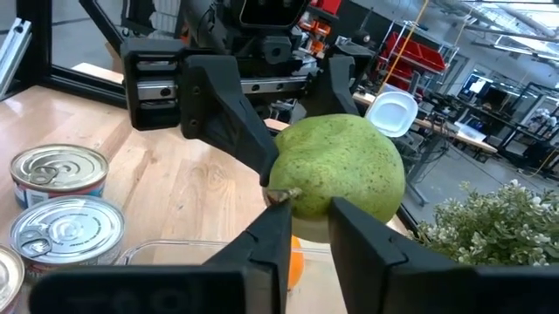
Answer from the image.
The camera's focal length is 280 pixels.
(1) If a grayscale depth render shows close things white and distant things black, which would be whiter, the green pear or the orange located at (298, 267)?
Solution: the green pear
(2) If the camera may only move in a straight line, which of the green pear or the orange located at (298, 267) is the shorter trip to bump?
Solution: the green pear
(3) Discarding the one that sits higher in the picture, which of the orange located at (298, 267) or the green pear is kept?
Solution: the orange
